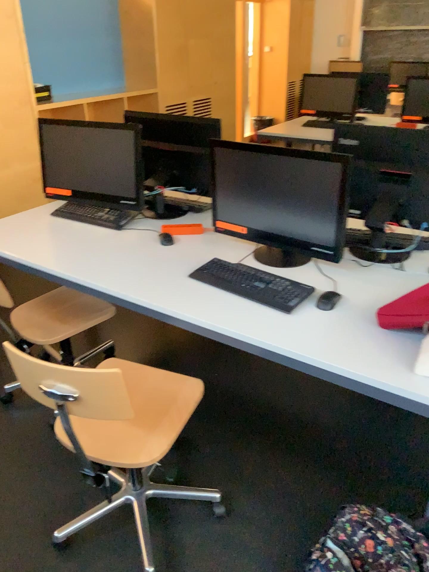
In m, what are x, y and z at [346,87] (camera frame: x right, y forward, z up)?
(1.26, 4.51, 1.83)

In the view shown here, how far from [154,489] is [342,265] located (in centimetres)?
108

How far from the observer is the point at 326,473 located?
186cm

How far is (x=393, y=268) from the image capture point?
6.04 feet

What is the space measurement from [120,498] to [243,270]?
0.91m

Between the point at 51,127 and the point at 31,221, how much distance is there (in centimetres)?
47

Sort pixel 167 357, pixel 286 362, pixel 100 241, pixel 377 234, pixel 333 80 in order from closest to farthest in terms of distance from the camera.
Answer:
pixel 286 362 < pixel 377 234 < pixel 100 241 < pixel 167 357 < pixel 333 80

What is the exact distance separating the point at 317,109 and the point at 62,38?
249cm

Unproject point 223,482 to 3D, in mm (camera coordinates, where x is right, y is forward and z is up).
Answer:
(38, 1834, -784)

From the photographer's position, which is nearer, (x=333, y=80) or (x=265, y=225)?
(x=265, y=225)

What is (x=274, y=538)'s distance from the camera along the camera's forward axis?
5.33ft

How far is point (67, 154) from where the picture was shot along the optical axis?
2324mm

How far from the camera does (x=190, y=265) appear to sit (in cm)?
191

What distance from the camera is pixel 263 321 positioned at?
1.52 metres

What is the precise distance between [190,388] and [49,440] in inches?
33.7

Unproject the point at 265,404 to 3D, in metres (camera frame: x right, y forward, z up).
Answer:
(0.25, 2.23, -0.59)

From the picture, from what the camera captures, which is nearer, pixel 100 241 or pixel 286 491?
pixel 286 491

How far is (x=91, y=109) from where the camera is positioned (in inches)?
164

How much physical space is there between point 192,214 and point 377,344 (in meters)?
1.30

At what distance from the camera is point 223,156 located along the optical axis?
1.87m

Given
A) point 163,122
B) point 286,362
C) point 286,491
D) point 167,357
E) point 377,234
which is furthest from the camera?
point 167,357

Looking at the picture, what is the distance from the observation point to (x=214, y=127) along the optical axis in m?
2.33
